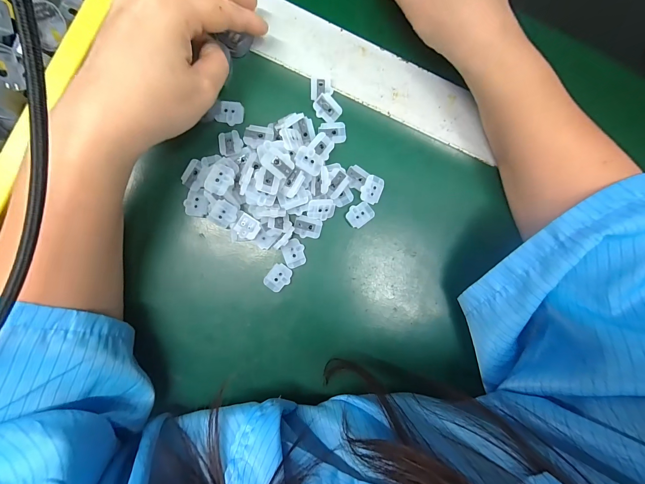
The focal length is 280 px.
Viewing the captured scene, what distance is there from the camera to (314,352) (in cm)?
22.3

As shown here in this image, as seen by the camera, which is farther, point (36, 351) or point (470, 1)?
point (470, 1)

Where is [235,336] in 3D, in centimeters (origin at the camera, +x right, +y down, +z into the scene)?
(-6.7, 7.3, 21.4)

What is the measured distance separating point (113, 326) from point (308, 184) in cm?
16.0

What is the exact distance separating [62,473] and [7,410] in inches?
1.79

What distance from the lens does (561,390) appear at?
16.7cm

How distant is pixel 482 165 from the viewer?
236mm

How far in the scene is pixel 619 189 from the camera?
169 mm

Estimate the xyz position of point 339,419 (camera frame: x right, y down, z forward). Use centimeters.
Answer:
(1.1, 11.6, 18.2)

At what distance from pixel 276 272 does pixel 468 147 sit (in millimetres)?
190

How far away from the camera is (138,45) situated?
14.0 cm

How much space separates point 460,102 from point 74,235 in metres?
0.284

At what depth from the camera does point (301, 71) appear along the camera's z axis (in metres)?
0.221

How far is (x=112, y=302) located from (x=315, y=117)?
0.640ft

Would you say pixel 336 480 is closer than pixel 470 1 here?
Yes

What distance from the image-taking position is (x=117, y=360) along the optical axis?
0.556ft

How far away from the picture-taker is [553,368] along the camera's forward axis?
174 millimetres

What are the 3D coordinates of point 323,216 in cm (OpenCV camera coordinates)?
(0.0, -2.0, 21.5)

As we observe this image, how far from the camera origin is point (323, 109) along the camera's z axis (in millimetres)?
218

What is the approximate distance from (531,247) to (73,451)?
0.925 feet

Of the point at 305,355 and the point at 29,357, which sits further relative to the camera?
the point at 305,355
